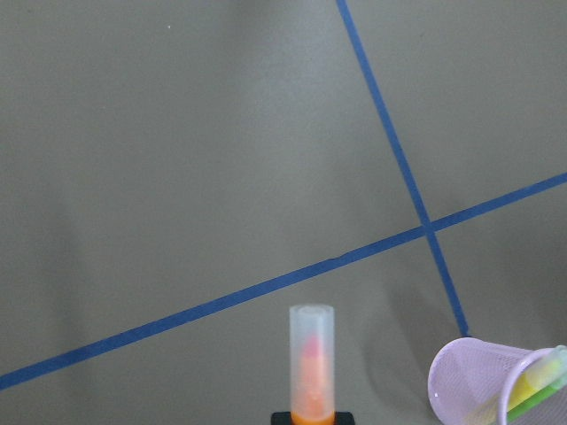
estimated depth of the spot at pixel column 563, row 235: 447 millimetres.
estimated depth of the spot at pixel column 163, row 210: 364 millimetres.
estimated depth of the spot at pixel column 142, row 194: 363 millimetres.
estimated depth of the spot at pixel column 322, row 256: 386 millimetres.
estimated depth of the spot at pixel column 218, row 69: 397 millimetres.
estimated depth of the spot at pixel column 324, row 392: 139 millimetres.
